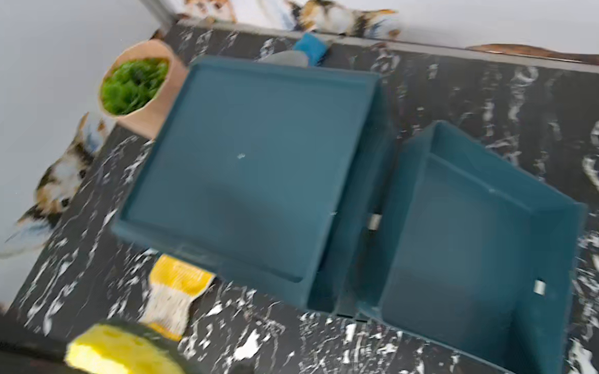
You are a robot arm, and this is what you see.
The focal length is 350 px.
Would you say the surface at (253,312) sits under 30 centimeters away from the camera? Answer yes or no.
No
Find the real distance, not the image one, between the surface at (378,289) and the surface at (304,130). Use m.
0.141 meters
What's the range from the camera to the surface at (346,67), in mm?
588 millimeters
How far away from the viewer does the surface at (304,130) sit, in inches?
11.6 inches
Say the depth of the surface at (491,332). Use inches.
14.2 inches
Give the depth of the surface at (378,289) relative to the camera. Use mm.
289 millimeters
